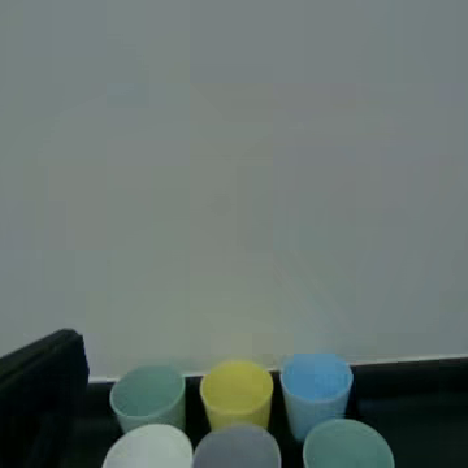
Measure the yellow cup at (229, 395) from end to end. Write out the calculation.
Real span ≈ 7.0 cm
Edge pixels: (202, 395), (271, 395)
Apparent span = 271 - 202 = 69 px
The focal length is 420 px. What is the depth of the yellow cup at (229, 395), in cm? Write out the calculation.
Distance = focal length × real span / apparent span = 420 × 7.0 / 69 = 42.6 cm
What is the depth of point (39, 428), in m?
0.091
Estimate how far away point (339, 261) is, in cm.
44.8
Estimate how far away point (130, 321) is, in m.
0.462
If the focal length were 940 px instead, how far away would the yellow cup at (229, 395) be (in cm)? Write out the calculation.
Distance = focal length × real span / apparent span = 940 × 7.0 / 69 = 95.4 cm
